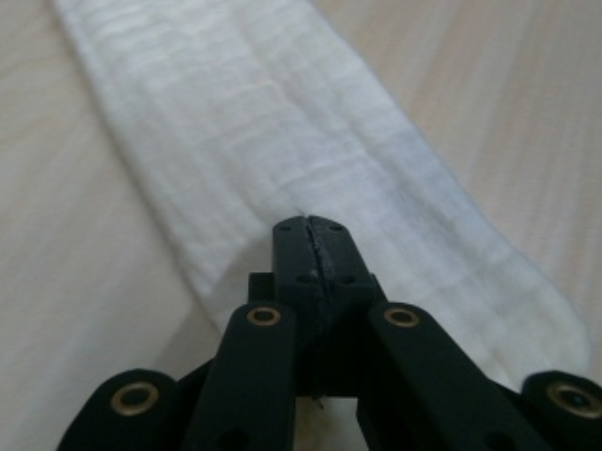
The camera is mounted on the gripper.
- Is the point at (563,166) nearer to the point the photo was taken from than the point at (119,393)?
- No.
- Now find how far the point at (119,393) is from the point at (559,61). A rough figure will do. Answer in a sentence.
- The Euclidean distance from the point at (559,61) to the point at (119,393) measures 19 centimetres.
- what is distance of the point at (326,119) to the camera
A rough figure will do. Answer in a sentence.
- From where the picture was taken, the point at (326,119) is about 13 centimetres away.
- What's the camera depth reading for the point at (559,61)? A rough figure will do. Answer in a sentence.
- Along the camera's viewing axis, the point at (559,61) is 16 centimetres out.
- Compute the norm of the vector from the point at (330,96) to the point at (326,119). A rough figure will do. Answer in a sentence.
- distance from the point at (330,96) to the point at (326,119) is roughly 2 centimetres
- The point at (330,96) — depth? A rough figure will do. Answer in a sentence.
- The range from the camera to the point at (330,96) is 14 centimetres.
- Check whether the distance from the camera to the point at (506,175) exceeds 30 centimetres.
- No.
